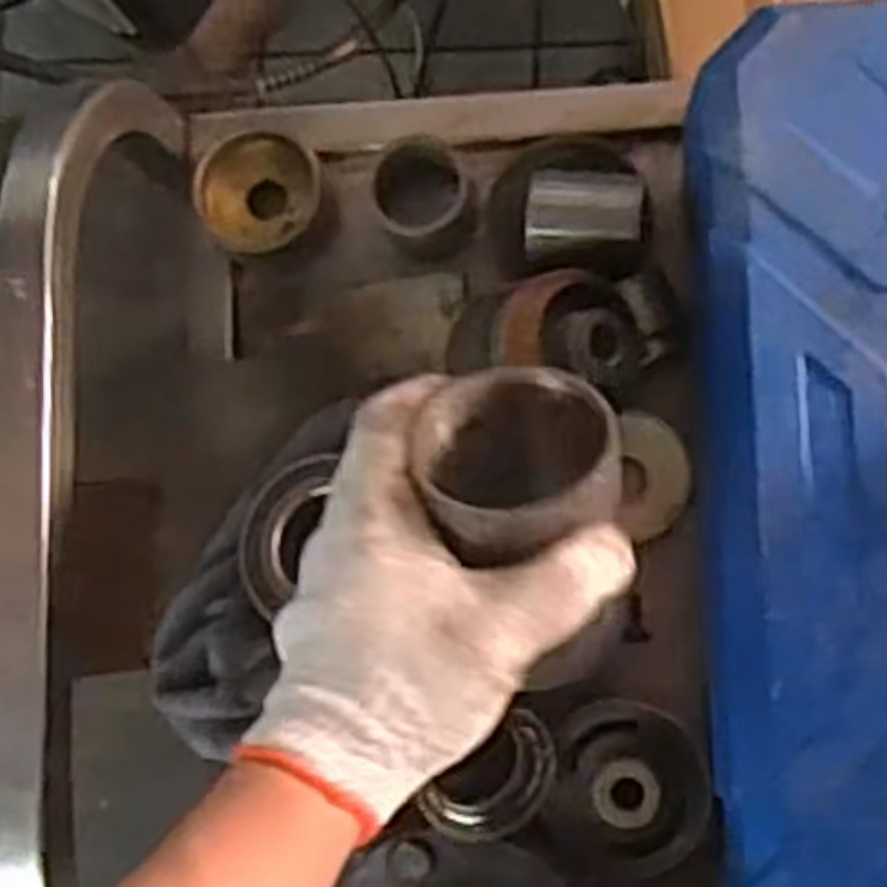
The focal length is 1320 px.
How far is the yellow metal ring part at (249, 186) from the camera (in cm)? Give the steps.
Endpoints: (192, 193), (322, 193)
Actual span ≈ 6.4 cm
Span in the image = 322 - 192 = 130 px
Distance from the camera = focal length × actual span / span in the image = 1320 × 6.4 / 130 = 65.0 cm
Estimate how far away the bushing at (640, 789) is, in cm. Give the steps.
Endpoints: (629, 699), (629, 881)
Actual span ≈ 7.7 cm
Span in the image = 881 - 699 = 182 px
Distance from the camera = focal length × actual span / span in the image = 1320 × 7.7 / 182 = 55.8 cm
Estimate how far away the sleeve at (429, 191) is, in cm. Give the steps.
Endpoints: (425, 137), (425, 261)
Actual span ≈ 6.0 cm
Span in the image = 261 - 137 = 124 px
Distance from the camera = focal length × actual span / span in the image = 1320 × 6.0 / 124 = 63.9 cm
